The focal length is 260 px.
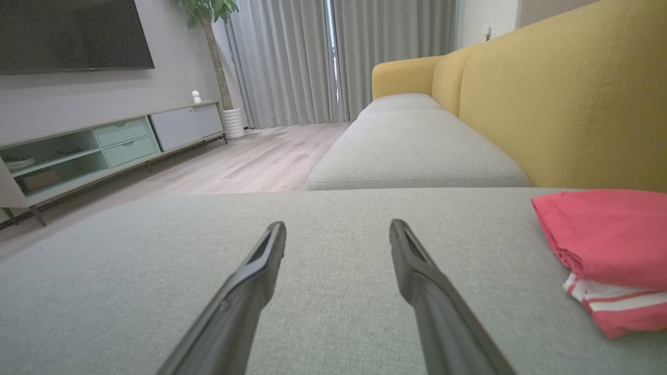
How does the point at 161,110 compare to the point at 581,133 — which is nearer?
the point at 581,133

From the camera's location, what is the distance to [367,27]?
309.0 centimetres

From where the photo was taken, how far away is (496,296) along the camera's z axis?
0.712ft

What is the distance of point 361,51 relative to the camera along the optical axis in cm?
322.2

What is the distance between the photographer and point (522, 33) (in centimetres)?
74.1

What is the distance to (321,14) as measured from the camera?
3142 millimetres

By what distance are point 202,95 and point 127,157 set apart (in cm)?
151.9

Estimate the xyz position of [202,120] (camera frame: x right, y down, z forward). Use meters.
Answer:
(-1.360, -0.914, 2.639)

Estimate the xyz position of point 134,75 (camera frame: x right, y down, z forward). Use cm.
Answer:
(-180.8, -119.8, 224.8)

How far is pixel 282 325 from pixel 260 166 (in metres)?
1.925

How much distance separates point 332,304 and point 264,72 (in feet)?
13.287

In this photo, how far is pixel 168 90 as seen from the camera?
2.604 meters

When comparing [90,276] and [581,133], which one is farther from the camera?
[581,133]

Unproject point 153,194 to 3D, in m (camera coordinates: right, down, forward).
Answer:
(-1.217, -0.091, 1.712)

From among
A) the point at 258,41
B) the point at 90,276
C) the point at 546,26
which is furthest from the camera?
the point at 258,41

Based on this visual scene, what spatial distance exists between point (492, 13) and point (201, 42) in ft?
10.092

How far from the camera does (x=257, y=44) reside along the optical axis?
346.5 cm

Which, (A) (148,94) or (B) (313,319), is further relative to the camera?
(A) (148,94)

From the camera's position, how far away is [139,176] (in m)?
2.185

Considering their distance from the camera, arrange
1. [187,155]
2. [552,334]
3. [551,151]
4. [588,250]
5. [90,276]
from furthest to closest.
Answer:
[187,155] → [551,151] → [90,276] → [588,250] → [552,334]

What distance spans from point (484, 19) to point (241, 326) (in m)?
2.593

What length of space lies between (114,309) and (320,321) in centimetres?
22.0

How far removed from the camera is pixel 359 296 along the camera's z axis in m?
0.233
